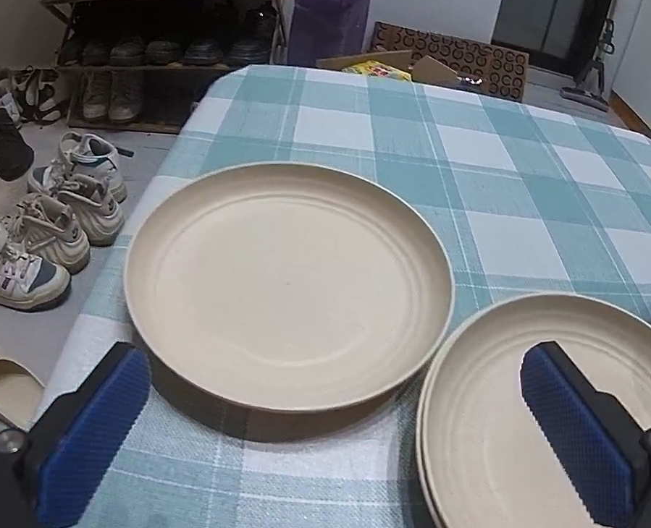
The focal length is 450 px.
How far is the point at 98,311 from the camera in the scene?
24.7 cm

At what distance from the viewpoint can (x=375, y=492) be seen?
19.5 cm

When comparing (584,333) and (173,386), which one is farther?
(584,333)

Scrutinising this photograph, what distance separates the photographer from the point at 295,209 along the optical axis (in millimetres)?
321

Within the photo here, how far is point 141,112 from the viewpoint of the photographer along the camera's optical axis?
1198mm

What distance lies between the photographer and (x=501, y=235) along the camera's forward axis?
13.41 inches

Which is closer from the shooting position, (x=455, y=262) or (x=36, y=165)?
(x=455, y=262)

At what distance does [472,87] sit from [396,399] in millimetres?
1147

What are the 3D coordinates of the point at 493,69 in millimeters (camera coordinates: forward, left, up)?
(1174, -506, 574)

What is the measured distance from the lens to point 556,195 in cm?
39.5

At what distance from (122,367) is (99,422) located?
17mm

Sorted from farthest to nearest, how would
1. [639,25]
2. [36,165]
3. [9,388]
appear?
[639,25] > [36,165] > [9,388]

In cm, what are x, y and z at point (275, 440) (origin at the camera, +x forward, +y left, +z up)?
(21.0, 2.5, -8.9)

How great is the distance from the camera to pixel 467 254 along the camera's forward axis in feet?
1.052

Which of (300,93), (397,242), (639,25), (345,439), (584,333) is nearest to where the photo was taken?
(345,439)

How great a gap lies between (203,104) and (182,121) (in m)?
0.824

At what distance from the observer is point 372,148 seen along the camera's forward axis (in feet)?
1.346

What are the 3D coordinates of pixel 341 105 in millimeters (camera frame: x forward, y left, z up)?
(465, -17, 173)

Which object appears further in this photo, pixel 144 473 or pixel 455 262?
pixel 455 262

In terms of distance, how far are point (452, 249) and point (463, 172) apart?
0.114 m

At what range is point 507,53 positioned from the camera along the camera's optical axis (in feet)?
3.820

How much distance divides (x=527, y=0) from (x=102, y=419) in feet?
7.097

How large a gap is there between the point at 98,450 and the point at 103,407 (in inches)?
0.40
